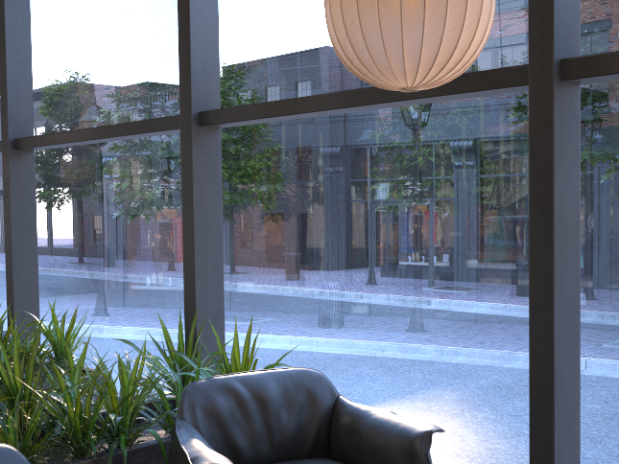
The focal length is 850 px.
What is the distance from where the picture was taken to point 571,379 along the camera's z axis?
3164 millimetres

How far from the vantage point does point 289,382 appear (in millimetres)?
3668

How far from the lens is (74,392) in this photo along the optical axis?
3510 millimetres

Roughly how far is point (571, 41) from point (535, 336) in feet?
3.56

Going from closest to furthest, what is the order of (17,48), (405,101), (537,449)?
(537,449) → (405,101) → (17,48)

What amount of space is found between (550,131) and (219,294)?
218 centimetres

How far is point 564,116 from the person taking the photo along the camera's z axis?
3.10 meters

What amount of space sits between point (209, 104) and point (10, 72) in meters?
2.11

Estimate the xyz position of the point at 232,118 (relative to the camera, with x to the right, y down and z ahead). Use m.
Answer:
(-0.39, -0.58, 4.32)

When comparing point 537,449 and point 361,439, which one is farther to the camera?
point 361,439

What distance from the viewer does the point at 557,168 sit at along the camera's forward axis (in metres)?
3.06

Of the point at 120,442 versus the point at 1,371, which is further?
the point at 1,371

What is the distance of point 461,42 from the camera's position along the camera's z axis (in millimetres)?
2227

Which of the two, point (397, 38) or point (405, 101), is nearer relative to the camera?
point (397, 38)

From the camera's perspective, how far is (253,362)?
13.5ft

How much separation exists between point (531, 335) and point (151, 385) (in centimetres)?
159

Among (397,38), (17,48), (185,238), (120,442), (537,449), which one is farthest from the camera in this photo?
(17,48)

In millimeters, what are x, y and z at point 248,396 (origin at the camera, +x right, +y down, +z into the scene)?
(-257, 690, 3547)

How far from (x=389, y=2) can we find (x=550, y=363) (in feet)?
5.07

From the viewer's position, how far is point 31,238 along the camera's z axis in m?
6.04

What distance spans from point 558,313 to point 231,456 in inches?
56.5

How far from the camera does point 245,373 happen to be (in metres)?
3.63

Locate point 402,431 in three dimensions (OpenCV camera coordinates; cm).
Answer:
(37, 79, 334)
